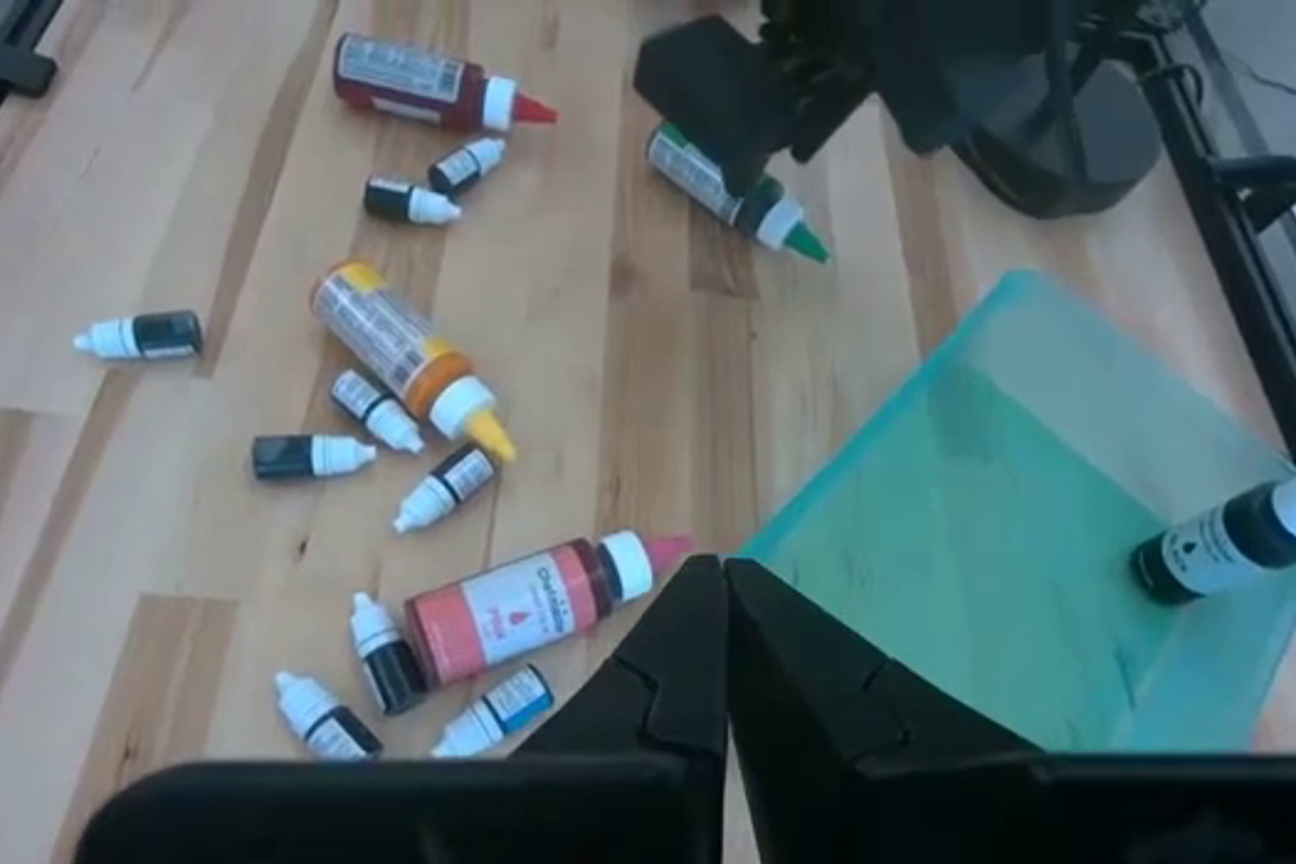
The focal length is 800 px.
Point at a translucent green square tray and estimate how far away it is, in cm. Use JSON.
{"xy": [1045, 445], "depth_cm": 43.2}
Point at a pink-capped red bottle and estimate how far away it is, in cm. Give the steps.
Pixel: (534, 601)
Edge pixels: (415, 646), (693, 545)
Apparent span = √((693 − 415)² + (646 − 545)²) = 296 px
True span ≈ 12.5 cm
Distance from the camera = focal length × true span ÷ apparent span = 800 × 12.5 ÷ 296 = 33.8 cm
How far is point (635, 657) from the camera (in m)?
0.075
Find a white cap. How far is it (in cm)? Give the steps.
Pixel: (623, 544)
Edge pixels: (619, 534), (641, 594)
Apparent span = √((641 − 619)² + (594 − 534)²) = 64 px
True span ≈ 2.6 cm
Distance from the camera = focal length × true span ÷ apparent span = 800 × 2.6 ÷ 64 = 32.5 cm
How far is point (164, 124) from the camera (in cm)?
42.3
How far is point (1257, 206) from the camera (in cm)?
55.1
